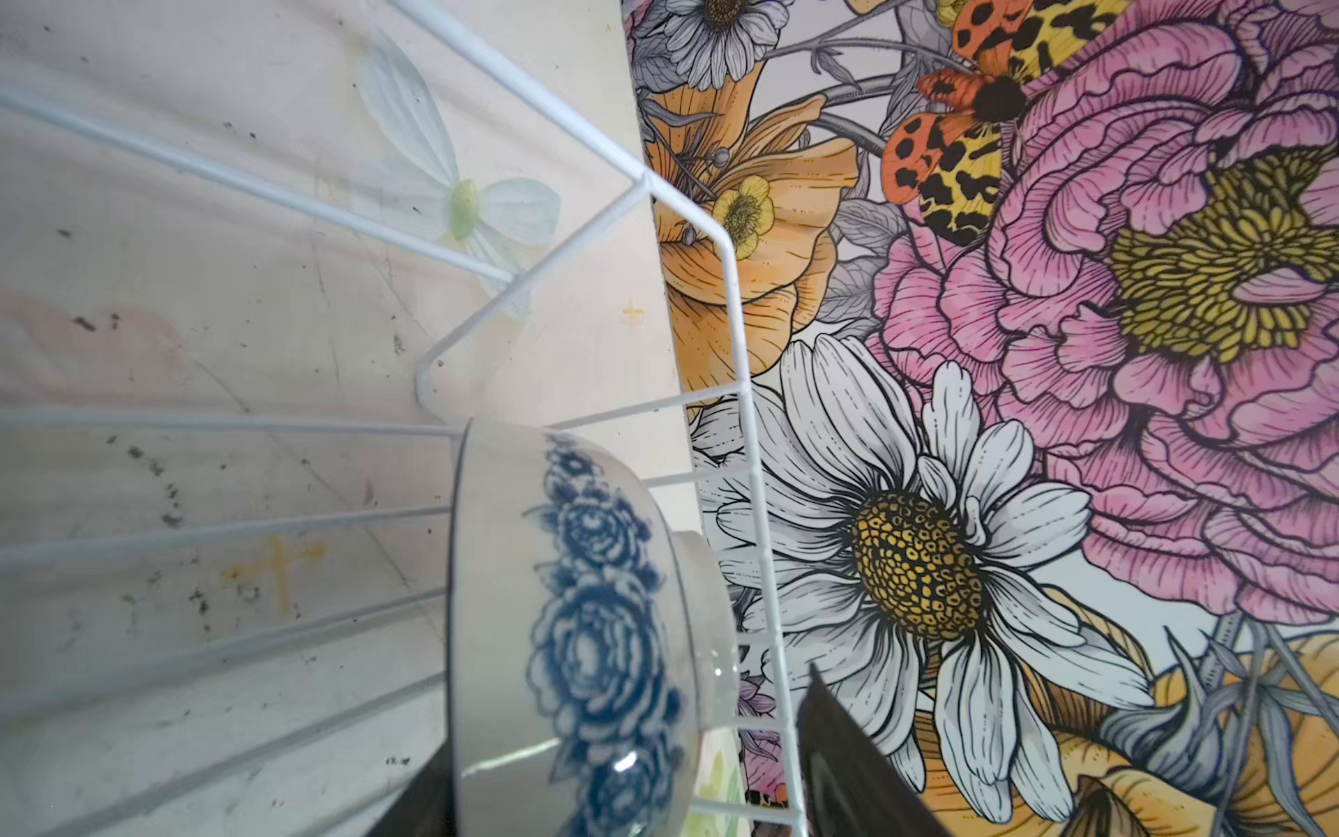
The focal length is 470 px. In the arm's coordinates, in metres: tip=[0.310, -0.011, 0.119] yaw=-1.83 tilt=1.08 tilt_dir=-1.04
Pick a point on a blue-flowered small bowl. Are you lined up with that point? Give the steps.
Blue-flowered small bowl: at (593, 658)
Going straight down, the gripper lands at: (382, 647)
Offset right in the picture ≈ -0.029 m, after correcting for the viewing angle (in raw pixels, the point is right of the landing spot)
Offset up in the picture ≈ 0.015 m, after correcting for the viewing angle (in raw pixels, the point is below the landing spot)
Picture right, in the arm's axes = (cos(yaw), sin(yaw)) = (cos(-1.83), sin(-1.83)) = (-0.256, -0.967)
Picture up, in the arm's axes = (-sin(yaw), cos(yaw)) = (0.967, -0.256)
Move = offset right × picture right + offset up × picture up = -0.029 × (-0.256, -0.967) + 0.015 × (0.967, -0.256) = (0.022, 0.024) m
New position = tip + move = (0.310, -0.011) + (0.022, 0.024) = (0.332, 0.013) m
Distance to move = √(0.022² + 0.024²) = 0.033 m
Lined up (within 0.02 m)? 0.033 ≥ 0.02, so no
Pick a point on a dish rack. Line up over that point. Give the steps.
Dish rack: at (309, 629)
Going straight down, the gripper lands at: (382, 647)
Offset right in the picture ≈ -0.023 m
Offset up in the picture ≈ 0.008 m
Picture right, in the arm's axes = (cos(yaw), sin(yaw)) = (cos(-1.83), sin(-1.83)) = (-0.256, -0.967)
Picture up, in the arm's axes = (-sin(yaw), cos(yaw)) = (0.967, -0.256)
Move = offset right × picture right + offset up × picture up = -0.023 × (-0.256, -0.967) + 0.008 × (0.967, -0.256) = (0.014, 0.020) m
New position = tip + move = (0.310, -0.011) + (0.014, 0.020) = (0.324, 0.009) m
Distance to move = √(0.014² + 0.020²) = 0.024 m
Lined up already (within 0.02 m)? 0.024 ≥ 0.02, so no
